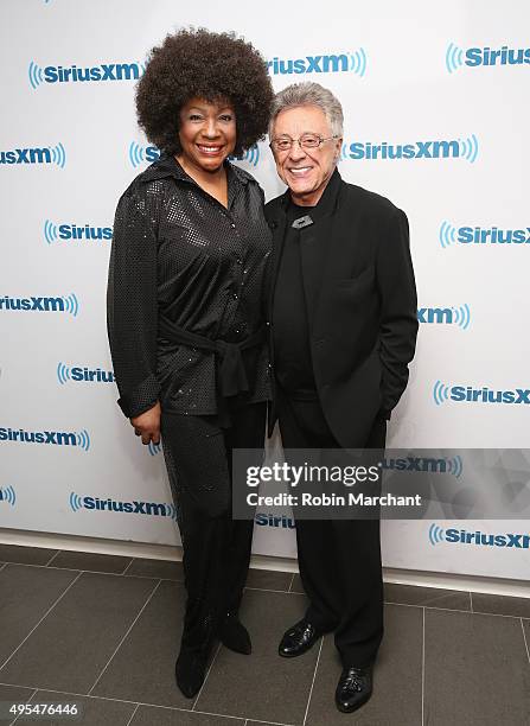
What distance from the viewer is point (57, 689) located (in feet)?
7.09

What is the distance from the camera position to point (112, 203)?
2436mm

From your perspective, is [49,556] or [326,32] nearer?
[326,32]

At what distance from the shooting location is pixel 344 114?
2.20 meters

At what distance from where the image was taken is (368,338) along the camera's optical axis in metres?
1.93

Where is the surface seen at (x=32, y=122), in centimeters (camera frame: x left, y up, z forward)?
(76, 78, 242)

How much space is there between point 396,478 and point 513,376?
20.8 inches

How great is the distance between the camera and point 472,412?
2395 mm

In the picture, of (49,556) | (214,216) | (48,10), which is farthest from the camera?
(49,556)

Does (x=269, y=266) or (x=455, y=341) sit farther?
(x=455, y=341)

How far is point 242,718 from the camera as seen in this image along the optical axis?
2049 mm

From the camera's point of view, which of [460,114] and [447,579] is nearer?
[460,114]

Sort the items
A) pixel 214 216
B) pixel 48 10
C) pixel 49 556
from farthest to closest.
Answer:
1. pixel 49 556
2. pixel 48 10
3. pixel 214 216

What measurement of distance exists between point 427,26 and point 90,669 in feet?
6.96

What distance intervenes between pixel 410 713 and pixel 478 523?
712mm

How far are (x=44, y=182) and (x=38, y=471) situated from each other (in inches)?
43.0

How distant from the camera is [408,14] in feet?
6.86

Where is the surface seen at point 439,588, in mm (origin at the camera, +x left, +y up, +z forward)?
(-613, -794, 2605)

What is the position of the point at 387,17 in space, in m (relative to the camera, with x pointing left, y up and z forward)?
(-0.35, 0.98, 2.10)

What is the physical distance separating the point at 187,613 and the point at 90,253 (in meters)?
1.21

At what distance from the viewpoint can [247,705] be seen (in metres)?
2.09

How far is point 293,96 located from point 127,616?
5.68ft

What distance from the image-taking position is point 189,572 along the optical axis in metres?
2.15
